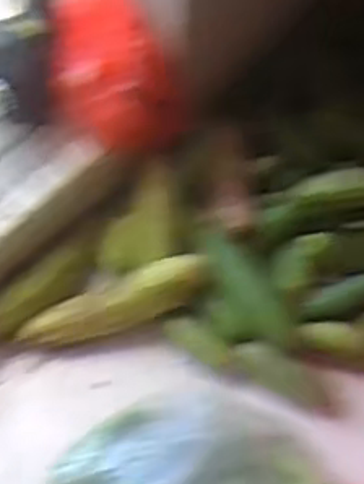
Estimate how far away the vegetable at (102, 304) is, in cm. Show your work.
Edge pixels: (15, 340), (204, 257)
Physical size ≈ 28.6 cm
Size in pixels = √((204 - 15)² + (340 - 257)²) = 206 px
Focal length ≈ 960 px
Distance = focal length × physical size / size in pixels = 960 × 28.6 / 206 = 133.3 cm
